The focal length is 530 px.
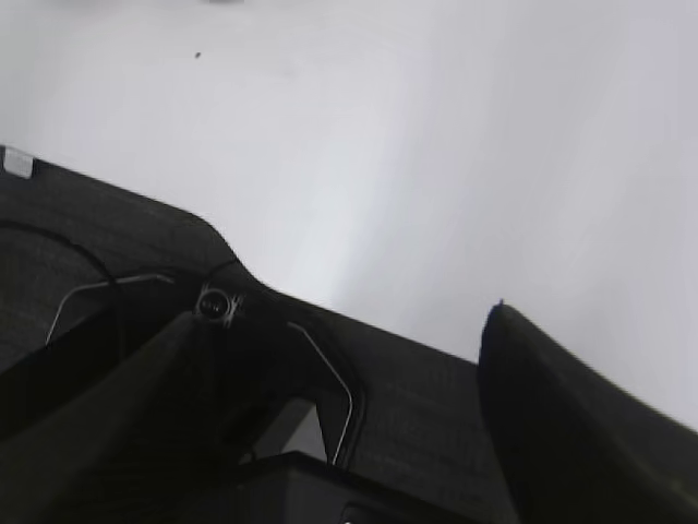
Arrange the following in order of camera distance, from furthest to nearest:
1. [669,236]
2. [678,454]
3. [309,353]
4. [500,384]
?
[309,353], [669,236], [500,384], [678,454]

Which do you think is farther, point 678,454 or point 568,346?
point 568,346

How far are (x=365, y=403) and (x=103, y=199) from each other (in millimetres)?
562

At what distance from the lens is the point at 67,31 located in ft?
0.833

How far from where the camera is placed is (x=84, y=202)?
92.1 cm

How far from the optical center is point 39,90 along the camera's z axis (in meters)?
0.254

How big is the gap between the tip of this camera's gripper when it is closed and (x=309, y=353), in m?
0.709

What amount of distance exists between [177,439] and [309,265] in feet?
0.461

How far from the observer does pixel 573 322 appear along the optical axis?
0.226 meters

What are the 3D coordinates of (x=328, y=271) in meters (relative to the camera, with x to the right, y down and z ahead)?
(-0.010, 0.013, 0.237)

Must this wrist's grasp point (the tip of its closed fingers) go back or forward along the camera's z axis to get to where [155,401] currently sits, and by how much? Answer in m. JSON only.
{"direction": "back", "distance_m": 0.031}

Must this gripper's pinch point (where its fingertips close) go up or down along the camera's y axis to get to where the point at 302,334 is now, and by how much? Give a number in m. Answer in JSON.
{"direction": "down", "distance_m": 0.115}

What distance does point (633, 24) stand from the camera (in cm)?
23.1

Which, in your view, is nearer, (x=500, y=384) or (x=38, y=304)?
(x=500, y=384)

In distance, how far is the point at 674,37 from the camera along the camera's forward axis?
0.229 m

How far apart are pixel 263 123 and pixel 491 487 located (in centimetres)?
81.9

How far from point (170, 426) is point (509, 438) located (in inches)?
2.51

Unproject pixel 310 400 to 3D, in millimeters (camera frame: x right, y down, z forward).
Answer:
(-62, 238, 808)

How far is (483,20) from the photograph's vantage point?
9.32 inches

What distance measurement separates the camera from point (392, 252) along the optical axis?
0.770 ft

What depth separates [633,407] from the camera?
0.260 feet

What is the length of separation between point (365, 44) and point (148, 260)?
757mm

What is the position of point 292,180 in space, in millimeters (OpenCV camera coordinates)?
(-26, -28, 241)

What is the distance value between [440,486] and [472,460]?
69mm

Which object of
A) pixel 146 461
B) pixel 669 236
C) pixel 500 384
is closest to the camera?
pixel 146 461

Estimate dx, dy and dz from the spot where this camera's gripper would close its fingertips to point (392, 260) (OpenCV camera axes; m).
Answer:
(0.019, -0.017, 0.113)

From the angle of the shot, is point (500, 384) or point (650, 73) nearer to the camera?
point (500, 384)
